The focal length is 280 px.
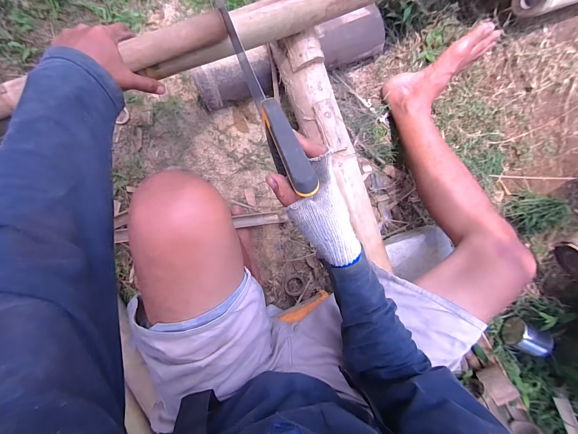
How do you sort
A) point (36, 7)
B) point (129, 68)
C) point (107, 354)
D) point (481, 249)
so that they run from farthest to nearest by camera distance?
point (36, 7) → point (481, 249) → point (129, 68) → point (107, 354)

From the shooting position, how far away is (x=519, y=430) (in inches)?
28.96

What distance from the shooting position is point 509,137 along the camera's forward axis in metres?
0.66

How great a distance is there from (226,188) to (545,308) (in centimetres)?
82.3

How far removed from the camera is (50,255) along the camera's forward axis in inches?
11.08

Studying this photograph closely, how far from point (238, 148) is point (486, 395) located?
0.84 meters

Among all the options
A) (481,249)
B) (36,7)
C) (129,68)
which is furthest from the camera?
(36,7)

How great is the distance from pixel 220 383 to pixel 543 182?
0.81m

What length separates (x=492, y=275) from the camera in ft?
1.50

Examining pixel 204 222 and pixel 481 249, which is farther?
pixel 481 249

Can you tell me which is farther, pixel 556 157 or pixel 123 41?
pixel 556 157

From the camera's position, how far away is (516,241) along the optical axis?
48.1cm

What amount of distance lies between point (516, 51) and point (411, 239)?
1.586 feet

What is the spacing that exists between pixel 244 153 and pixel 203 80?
182 millimetres

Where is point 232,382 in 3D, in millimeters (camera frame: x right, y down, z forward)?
(-78, 226, 382)

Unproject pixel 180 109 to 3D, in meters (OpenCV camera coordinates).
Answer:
(-0.261, -0.260, 0.673)

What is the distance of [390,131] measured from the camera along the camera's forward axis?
2.340ft

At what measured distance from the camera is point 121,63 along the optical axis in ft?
1.34

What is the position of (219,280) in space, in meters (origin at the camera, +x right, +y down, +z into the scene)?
(-0.078, 0.071, 0.315)

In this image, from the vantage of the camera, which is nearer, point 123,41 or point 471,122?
point 123,41

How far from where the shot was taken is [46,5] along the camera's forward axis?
65.7 centimetres

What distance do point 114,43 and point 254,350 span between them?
492 mm

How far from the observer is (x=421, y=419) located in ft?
0.99
